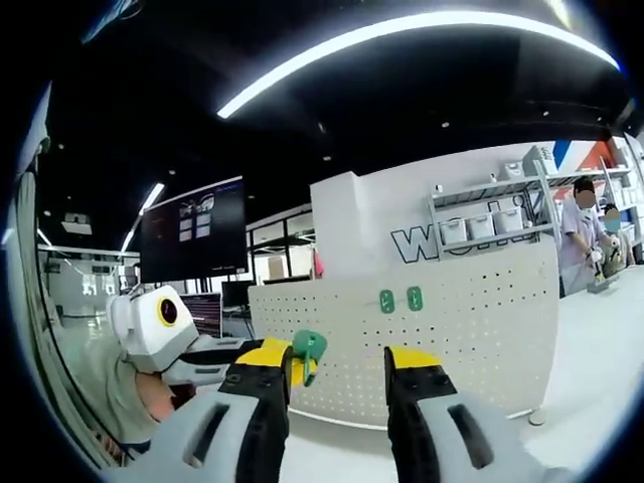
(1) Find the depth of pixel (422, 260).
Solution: About 2.683 m
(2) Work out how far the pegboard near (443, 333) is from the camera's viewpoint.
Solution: About 0.318 m
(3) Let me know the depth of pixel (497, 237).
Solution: About 1.769 m
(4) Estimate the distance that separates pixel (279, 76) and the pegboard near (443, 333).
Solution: About 1.721 m
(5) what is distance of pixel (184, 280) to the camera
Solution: About 0.668 m
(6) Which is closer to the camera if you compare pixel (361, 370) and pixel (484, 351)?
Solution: Pixel (484, 351)
